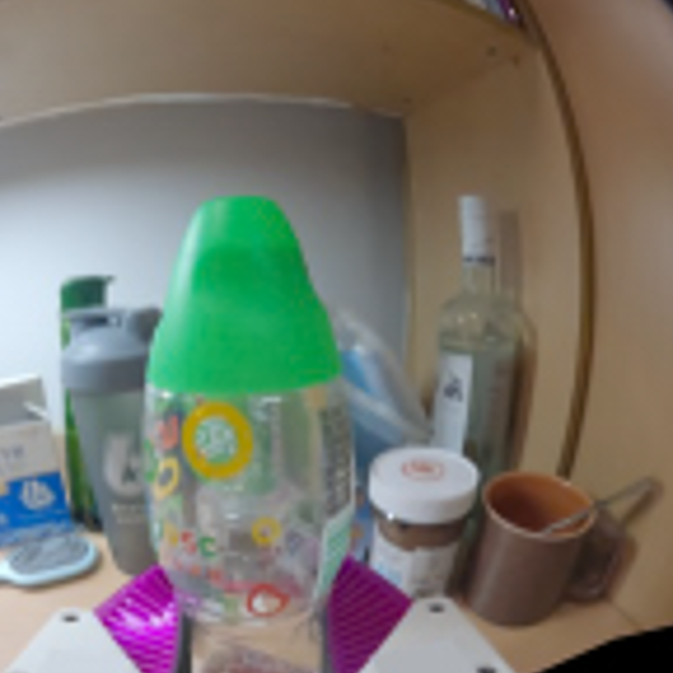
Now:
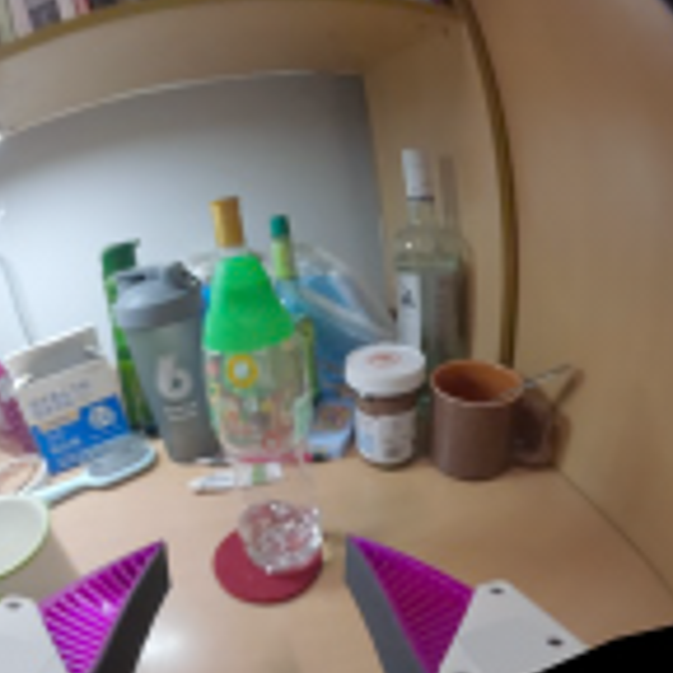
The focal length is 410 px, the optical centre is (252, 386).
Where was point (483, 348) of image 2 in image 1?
[537, 457]
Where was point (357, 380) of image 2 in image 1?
[384, 496]
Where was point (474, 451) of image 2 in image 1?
[528, 591]
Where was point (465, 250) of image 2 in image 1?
[525, 330]
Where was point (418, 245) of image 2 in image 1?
[471, 320]
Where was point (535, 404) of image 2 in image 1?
[605, 531]
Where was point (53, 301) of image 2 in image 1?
[13, 342]
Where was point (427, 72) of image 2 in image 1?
[490, 110]
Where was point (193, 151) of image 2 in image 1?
[199, 189]
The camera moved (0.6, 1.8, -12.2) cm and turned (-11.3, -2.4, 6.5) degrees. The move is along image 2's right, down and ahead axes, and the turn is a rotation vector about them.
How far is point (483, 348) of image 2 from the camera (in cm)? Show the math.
Same point in image 1: (537, 457)
Lens distortion: too large to triangulate
Depth ≈ 41.5 cm
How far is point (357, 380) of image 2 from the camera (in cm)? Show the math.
Same point in image 1: (384, 496)
Lens distortion: too large to triangulate
Depth ≈ 37.5 cm
